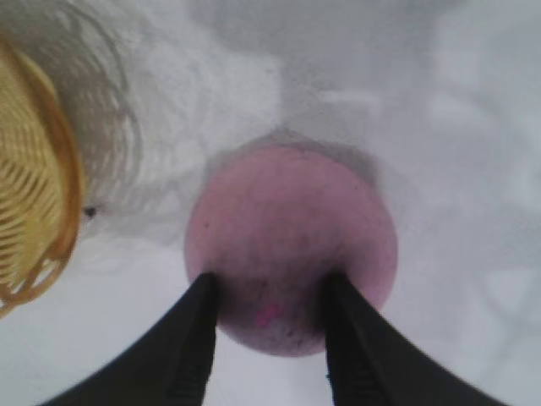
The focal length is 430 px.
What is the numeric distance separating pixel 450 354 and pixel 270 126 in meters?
0.107

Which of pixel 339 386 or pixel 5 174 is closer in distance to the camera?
pixel 339 386

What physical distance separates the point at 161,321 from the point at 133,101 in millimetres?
81

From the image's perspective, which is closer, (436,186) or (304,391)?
(436,186)

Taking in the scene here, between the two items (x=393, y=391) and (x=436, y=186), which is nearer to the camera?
(x=393, y=391)

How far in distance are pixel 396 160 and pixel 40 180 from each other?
0.385 feet

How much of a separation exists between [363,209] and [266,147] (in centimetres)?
3.7

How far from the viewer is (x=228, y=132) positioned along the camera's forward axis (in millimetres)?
144

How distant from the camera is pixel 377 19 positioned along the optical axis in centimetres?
12.7

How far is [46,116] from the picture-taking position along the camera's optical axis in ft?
0.368

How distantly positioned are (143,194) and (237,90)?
52 millimetres

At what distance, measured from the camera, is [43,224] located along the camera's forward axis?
0.143 m

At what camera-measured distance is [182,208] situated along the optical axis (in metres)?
0.156

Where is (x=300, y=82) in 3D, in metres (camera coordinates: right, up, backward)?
(0.008, 0.035, -0.135)

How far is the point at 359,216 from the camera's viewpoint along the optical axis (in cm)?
12.6

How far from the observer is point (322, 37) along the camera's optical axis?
0.130 metres

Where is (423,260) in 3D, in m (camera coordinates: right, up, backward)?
(0.052, -0.023, -0.150)

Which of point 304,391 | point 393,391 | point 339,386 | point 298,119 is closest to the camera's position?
point 393,391

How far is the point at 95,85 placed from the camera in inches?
5.70

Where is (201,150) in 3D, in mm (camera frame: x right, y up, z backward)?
(-24, 15, -147)

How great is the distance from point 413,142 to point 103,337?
14.5 cm

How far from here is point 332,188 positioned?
0.124 m

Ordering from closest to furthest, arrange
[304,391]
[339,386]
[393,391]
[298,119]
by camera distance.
1. [393,391]
2. [339,386]
3. [298,119]
4. [304,391]
